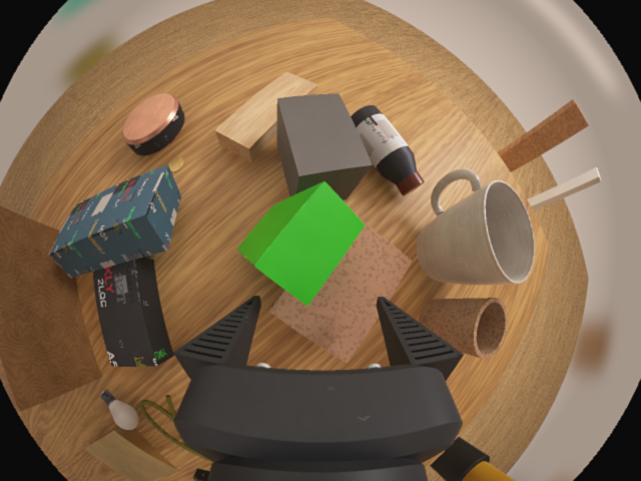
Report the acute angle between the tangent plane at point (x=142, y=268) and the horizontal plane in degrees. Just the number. 90
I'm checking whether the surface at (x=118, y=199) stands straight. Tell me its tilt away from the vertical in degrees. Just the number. 60
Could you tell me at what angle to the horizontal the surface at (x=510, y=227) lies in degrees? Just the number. 88
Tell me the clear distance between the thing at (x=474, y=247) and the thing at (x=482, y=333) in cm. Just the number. 1.1
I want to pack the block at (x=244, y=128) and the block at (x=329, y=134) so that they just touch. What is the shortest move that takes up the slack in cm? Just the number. 0.8
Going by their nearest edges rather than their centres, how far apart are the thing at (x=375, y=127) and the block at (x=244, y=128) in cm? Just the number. 6.1
